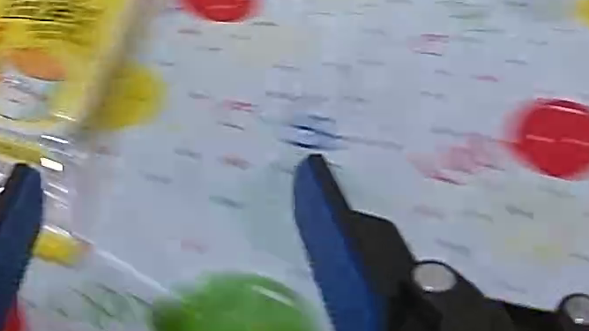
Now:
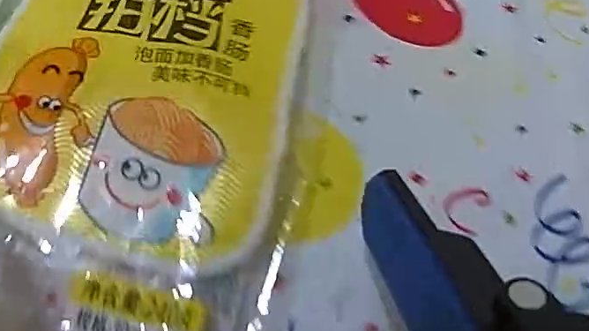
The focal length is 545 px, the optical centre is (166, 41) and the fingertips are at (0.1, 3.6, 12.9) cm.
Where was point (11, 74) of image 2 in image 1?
out of view
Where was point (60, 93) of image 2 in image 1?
out of view
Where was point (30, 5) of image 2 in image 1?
out of view
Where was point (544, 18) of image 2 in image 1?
[333, 0]
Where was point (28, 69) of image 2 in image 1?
out of view
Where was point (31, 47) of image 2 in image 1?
out of view
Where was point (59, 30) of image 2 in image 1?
out of view
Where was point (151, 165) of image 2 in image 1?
[28, 80]
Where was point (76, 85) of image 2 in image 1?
out of view
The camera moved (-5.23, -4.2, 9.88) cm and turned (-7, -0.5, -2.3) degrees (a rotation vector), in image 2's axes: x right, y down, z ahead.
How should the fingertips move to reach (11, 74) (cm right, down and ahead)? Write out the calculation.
Same point in image 1: out of view, so can't triangulate
Estimated depth ≈ 14.2 cm
Right of the camera ≈ -4.2 cm
Down from the camera ≈ 0.9 cm
Offset = (right, down, depth) - fingertips = (-4.2, 0.9, 14.2) - (0.1, 3.6, 12.9) = (-4.3, -2.7, 1.3) cm
If I closed now, would that point be between the fingertips? no
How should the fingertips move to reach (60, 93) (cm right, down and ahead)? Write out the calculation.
Same point in image 1: out of view, so can't triangulate
Estimated depth ≈ 13.7 cm
Right of the camera = (x - centre x) × depth / focal length = (60 - 166) × 13.7 / 545 = -2.7 cm
Down from the camera = (y - centre y) × depth / focal length = (93 - 41) × 13.7 / 545 = 1.3 cm
Offset = (right, down, depth) - fingertips = (-2.7, 1.3, 13.7) - (0.1, 3.6, 12.9) = (-2.8, -2.3, 0.8) cm
If I closed now, would that point be between the fingertips? no
